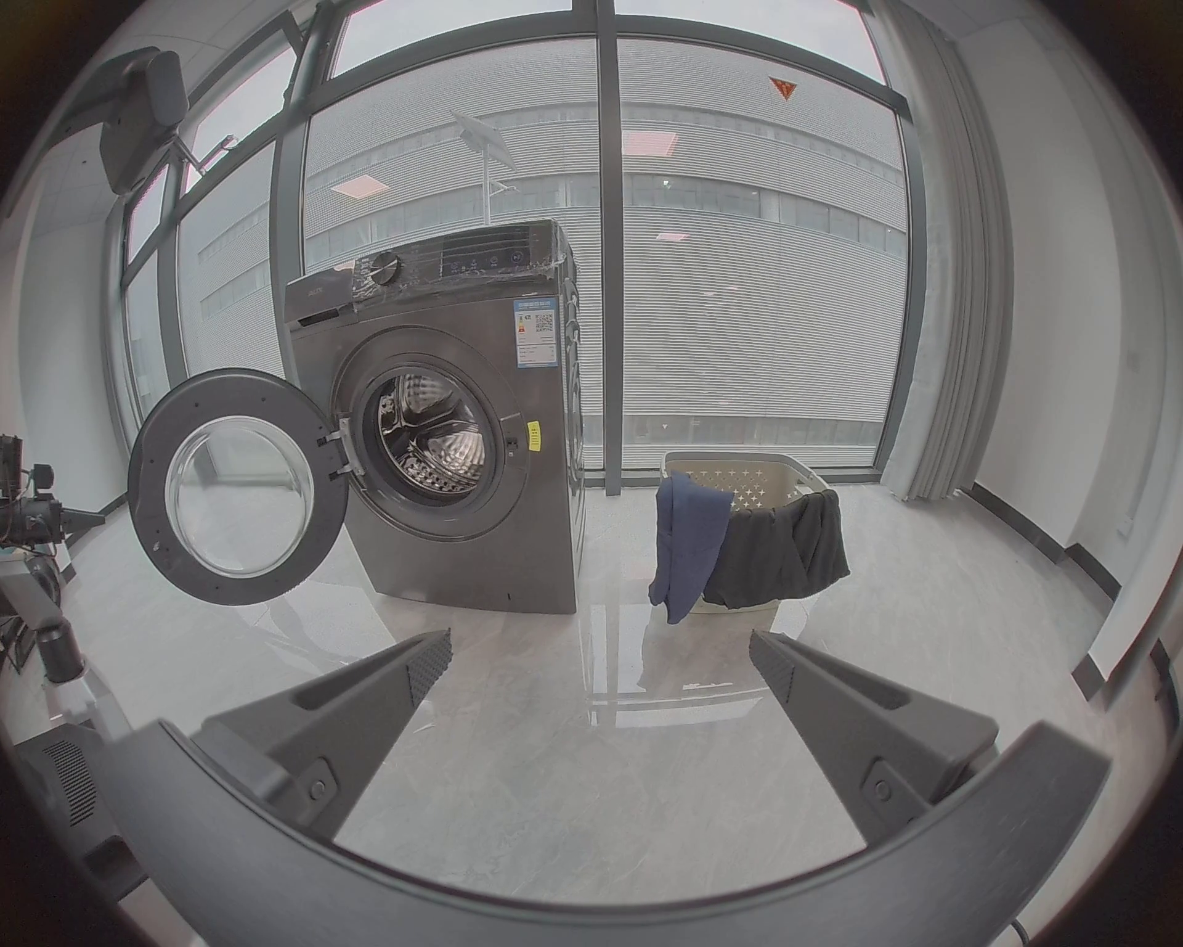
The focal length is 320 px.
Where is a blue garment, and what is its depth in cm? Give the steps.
Location: (692, 514)
Endpoints: (657, 544), (717, 557)
Size in pixels = √((717 − 657)² + (557 − 544)²) = 61 px
Physical size ≈ 12.0 cm
Depth = focal length × physical size / size in pixels = 320 × 12.0 / 61 = 63.0 cm
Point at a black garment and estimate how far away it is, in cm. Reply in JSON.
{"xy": [786, 550], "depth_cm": 59.3}
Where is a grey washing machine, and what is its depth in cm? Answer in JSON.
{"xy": [437, 353], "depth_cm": 50.9}
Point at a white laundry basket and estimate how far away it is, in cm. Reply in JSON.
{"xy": [766, 481], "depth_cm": 83.2}
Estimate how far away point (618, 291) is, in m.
0.999
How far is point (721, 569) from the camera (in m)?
0.630
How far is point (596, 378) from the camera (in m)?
1.257
